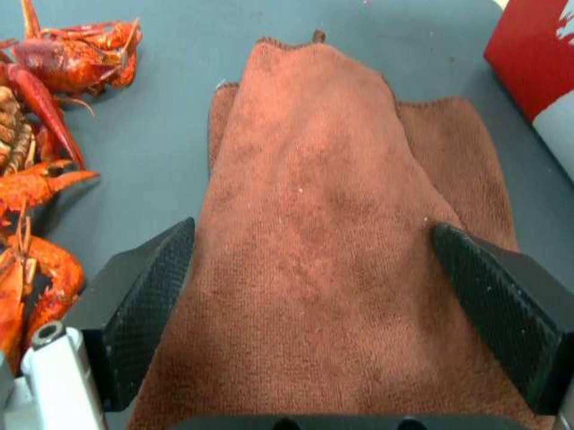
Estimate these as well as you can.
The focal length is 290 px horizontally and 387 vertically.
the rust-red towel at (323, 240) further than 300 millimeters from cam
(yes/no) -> No
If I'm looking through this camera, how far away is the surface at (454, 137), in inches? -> Approx. 6.9 inches
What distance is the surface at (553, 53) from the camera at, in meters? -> Approx. 0.171 meters
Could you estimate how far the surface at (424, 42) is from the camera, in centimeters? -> Approx. 25.3 centimeters
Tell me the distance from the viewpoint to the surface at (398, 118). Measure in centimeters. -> Approx. 17.9 centimeters
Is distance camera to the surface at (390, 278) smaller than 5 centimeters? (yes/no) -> No
